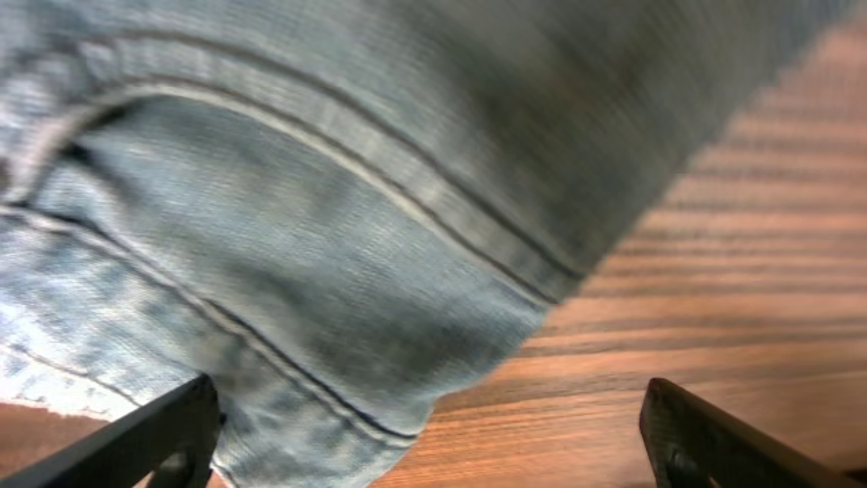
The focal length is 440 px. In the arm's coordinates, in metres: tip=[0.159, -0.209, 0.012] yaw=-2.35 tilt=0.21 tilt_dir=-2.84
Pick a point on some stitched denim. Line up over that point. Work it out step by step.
Stitched denim: pixel (329, 180)
Spot straight below the gripper: (414, 326)
Gap right in the image ~ -0.017 m
Gap up in the image ~ 0.042 m
Image right, in the arm's axes = (cos(yaw), sin(yaw)) = (cos(-2.35), sin(-2.35)) = (-0.703, -0.711)
Image up, in the arm's axes = (-sin(yaw), cos(yaw)) = (0.711, -0.703)
Move = gap right * image right + gap up * image up = -0.017 * (-0.703, -0.711) + 0.042 * (0.711, -0.703) = (0.042, -0.017) m
Target = tip + move = (0.159, -0.209) + (0.042, -0.017) = (0.201, -0.226) m
Distance to move = sqrt(0.042**2 + (-0.017)**2) = 0.045 m
Lined up to begin with (within 0.02 m)? 0.045 >= 0.02, so no
